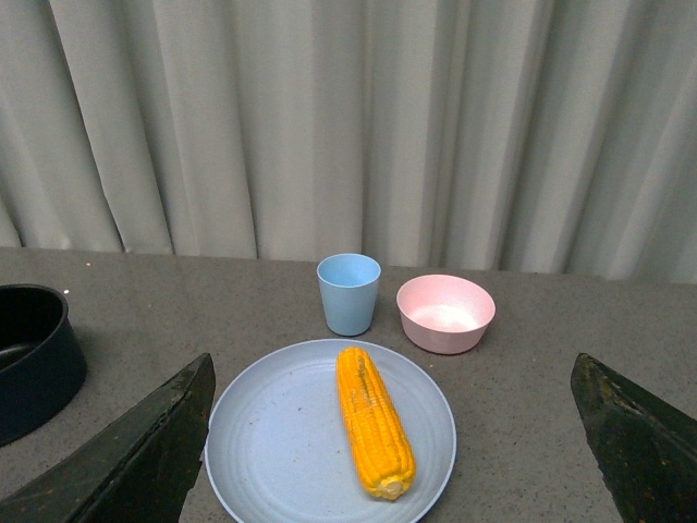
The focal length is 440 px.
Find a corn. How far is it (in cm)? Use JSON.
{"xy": [381, 449], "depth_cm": 34.7}
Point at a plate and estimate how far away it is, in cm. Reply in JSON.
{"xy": [279, 463], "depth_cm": 39.1}
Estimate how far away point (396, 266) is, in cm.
72.2
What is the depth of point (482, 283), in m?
0.671
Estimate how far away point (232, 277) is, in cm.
67.5
